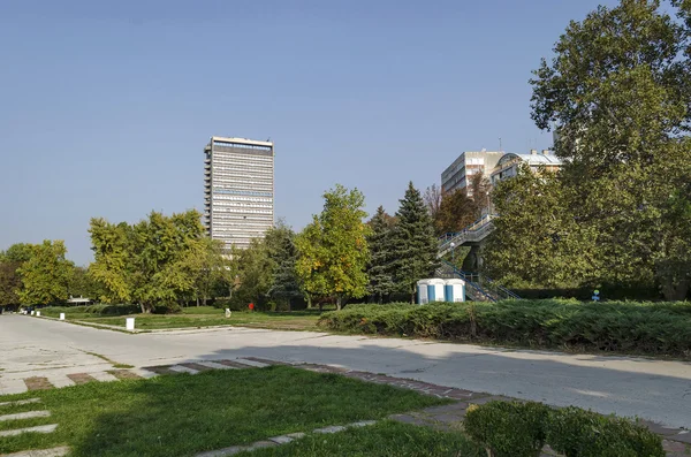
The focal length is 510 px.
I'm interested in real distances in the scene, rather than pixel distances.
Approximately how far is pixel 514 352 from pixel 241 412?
8352 mm

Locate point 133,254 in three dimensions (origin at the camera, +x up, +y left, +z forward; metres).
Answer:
(-2.90, 23.30, 55.69)

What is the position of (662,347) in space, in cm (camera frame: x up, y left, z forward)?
(-255, -683, 1093)

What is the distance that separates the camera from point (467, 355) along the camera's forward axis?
12.5 meters

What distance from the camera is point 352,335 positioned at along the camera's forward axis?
63.6ft

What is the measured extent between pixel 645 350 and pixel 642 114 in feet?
50.8

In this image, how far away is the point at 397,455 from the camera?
140 inches

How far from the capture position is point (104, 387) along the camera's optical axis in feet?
29.3

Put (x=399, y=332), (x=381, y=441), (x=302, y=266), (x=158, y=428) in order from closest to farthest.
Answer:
1. (x=381, y=441)
2. (x=158, y=428)
3. (x=399, y=332)
4. (x=302, y=266)

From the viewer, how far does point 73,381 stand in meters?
10.2

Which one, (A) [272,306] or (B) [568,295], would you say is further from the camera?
(A) [272,306]

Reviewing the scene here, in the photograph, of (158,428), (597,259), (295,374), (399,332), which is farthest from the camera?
(597,259)

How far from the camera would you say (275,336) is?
827 inches

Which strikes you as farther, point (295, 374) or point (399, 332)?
point (399, 332)

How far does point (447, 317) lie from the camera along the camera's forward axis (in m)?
16.0

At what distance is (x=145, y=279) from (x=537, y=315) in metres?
48.1

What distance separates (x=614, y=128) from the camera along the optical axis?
81.4 ft

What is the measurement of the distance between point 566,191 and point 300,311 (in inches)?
1178

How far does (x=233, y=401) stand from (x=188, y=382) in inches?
87.3

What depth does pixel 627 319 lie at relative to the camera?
37.9ft

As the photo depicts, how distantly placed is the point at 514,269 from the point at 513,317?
1303 centimetres

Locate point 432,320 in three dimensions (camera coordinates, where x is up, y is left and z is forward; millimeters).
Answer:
(-3001, -2833, 16547)
